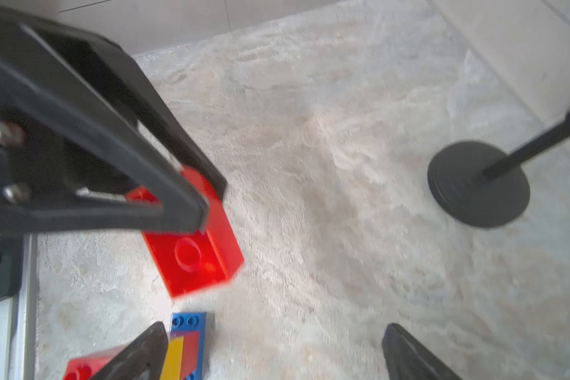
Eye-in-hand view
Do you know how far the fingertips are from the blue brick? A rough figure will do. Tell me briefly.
Something like 18 centimeters.
